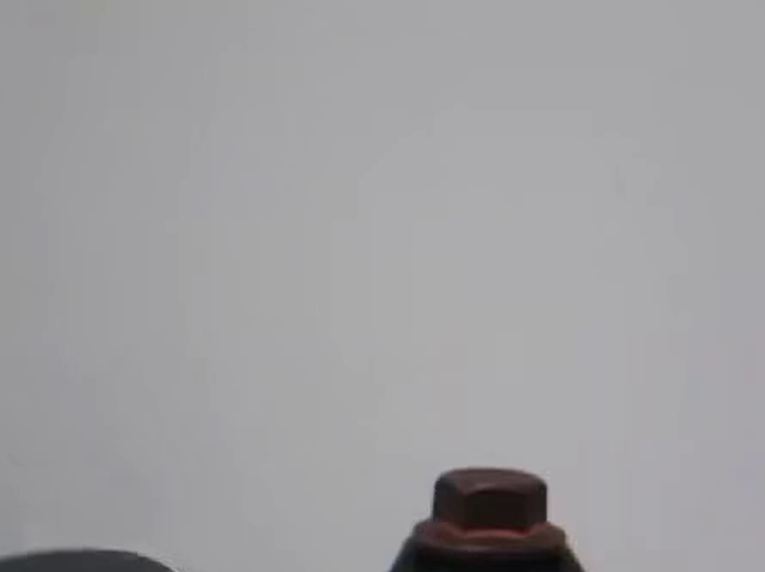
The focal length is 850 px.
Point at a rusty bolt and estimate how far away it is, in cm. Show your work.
Position in the image: (489, 502)
Edge pixels: (434, 498), (547, 498)
Apparent span = 547 - 434 = 113 px
Actual span ≈ 1.5 cm
Depth = focal length × actual span / apparent span = 850 × 1.5 / 113 = 11.3 cm
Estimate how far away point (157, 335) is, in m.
0.933
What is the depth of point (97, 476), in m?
0.996
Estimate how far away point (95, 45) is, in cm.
94.0
